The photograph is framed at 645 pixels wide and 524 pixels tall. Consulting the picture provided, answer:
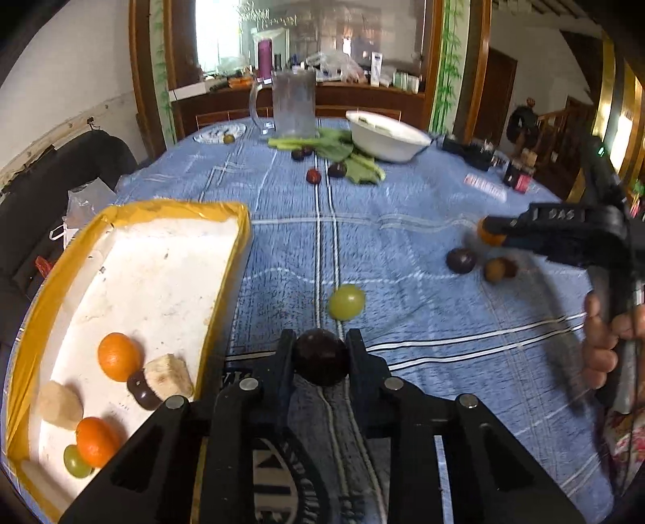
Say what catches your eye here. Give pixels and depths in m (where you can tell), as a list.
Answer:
- blue checked tablecloth [404,323]: 0.171 m
- dark round fruit [321,360]: 0.108 m
- green grape [75,460]
- clear pitcher [294,105]
- yellow-rimmed tray [225,282]: 0.146 m
- red date [313,175]: 0.306 m

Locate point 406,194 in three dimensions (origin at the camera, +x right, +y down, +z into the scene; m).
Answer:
(0.109, -0.099, 0.293)

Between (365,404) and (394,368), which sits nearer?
(365,404)

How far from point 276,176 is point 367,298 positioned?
0.22m

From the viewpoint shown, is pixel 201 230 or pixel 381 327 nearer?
pixel 381 327

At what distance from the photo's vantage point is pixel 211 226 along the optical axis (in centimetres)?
21.9

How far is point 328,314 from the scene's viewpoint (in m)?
0.17

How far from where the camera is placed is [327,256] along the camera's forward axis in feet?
0.70

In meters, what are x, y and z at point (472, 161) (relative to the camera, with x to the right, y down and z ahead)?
(0.319, -0.234, 0.414)

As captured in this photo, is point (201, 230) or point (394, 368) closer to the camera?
point (394, 368)

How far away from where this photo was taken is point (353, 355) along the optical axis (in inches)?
3.91

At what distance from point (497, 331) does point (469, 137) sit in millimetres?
1245

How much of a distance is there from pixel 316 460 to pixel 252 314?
0.359ft

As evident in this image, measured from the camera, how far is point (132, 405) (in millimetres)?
114

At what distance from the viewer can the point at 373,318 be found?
174mm

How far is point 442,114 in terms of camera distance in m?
1.00

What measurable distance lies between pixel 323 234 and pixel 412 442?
200 mm

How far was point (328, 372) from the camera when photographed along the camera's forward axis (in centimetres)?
10.8
